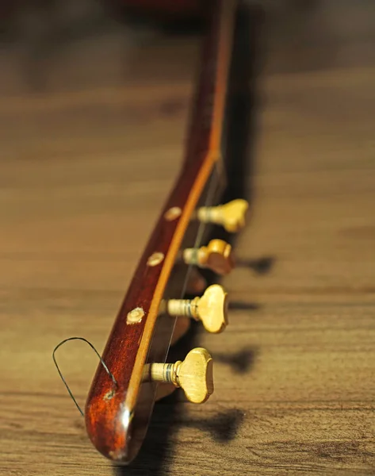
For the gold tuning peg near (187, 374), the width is 25 millimetres.
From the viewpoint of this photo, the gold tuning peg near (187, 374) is 476 millimetres away.
